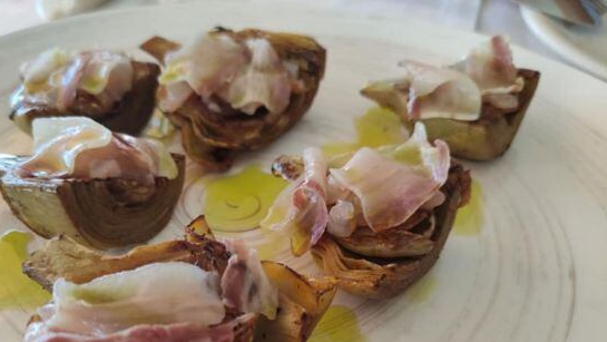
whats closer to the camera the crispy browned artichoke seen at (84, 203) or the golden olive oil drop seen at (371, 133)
The crispy browned artichoke.

